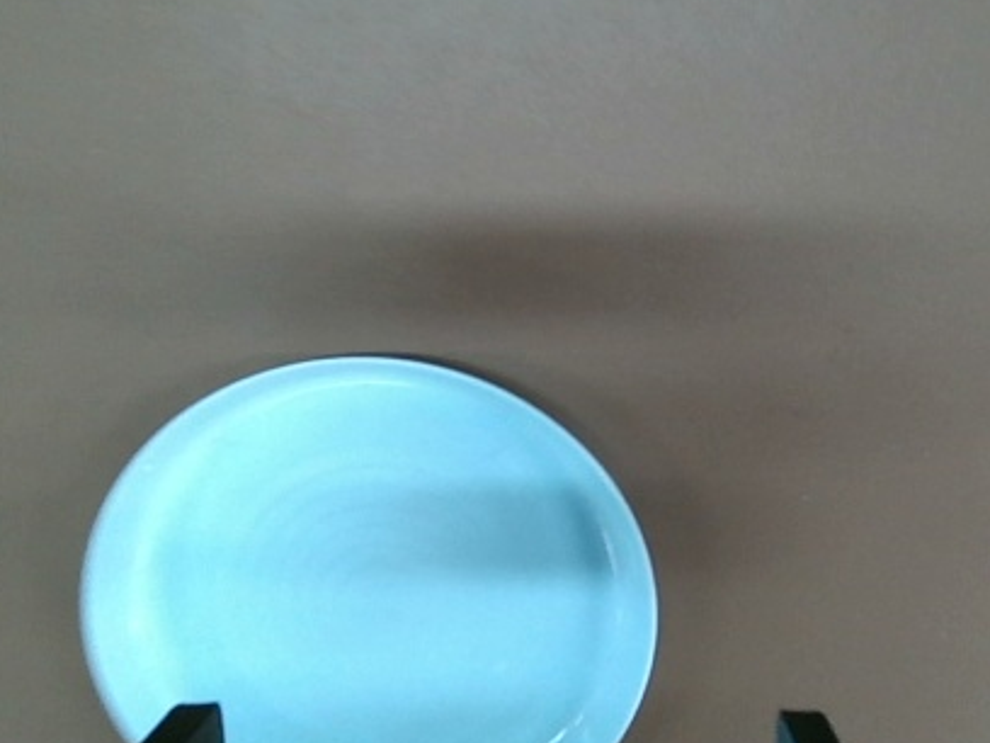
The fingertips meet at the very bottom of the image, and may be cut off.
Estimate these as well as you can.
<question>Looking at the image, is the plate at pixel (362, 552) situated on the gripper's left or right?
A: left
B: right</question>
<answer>A</answer>
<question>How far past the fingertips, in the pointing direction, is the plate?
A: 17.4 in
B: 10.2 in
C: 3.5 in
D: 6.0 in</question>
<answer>D</answer>
